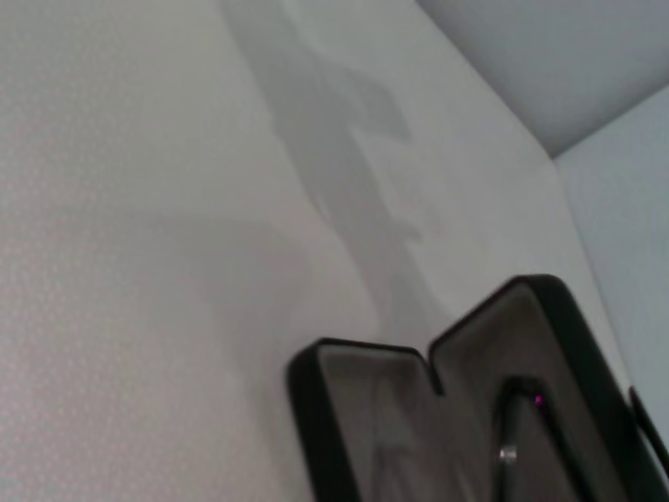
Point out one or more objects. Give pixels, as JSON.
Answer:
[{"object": "glasses", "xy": [509, 419]}, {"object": "open case", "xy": [366, 409]}]

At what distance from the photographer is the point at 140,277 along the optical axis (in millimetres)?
202

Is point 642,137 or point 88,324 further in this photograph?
point 642,137

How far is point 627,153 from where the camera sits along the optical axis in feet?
2.120

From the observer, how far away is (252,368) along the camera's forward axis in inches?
8.72

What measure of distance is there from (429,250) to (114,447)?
0.245m

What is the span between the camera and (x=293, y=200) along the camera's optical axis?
0.293 meters

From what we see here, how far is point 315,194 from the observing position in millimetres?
310

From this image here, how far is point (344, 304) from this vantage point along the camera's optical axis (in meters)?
0.285

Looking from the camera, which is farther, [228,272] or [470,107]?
[470,107]

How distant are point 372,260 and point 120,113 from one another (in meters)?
0.143

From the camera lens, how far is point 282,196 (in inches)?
11.33

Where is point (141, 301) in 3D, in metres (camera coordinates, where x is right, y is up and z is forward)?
(-0.062, -0.015, 0.198)

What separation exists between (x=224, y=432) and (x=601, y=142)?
22.95 inches

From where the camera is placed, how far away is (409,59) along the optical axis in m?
0.506

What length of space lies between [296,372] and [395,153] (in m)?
0.217

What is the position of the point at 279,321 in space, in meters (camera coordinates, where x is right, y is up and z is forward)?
(-0.024, -0.026, 0.245)

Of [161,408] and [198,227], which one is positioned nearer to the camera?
[161,408]
